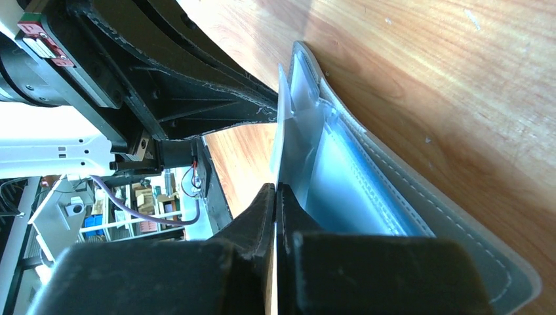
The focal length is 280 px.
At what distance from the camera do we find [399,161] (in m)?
0.110

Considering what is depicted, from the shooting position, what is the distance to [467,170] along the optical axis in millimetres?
89

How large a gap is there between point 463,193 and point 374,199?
3.5 cm

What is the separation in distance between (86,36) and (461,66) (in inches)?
5.42

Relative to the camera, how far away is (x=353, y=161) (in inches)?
5.06

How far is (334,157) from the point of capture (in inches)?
5.52

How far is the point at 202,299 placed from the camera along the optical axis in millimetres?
30

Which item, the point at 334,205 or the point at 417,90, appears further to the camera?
the point at 334,205

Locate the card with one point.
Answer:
(278, 145)

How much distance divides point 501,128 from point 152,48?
0.439 ft

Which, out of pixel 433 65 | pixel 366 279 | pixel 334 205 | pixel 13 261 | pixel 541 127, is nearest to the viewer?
pixel 366 279

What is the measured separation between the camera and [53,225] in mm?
843

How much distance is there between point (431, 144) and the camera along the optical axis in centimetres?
9.9

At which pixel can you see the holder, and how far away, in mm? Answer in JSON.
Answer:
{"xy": [393, 190], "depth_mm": 111}

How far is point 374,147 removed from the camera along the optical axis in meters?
0.118

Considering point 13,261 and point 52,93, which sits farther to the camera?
point 13,261

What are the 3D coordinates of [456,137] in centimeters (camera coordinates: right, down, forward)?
(5.9, -0.6, 9.1)

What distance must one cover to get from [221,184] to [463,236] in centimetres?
35.8

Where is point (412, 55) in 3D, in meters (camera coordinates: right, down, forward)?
(0.050, -0.037, 0.102)
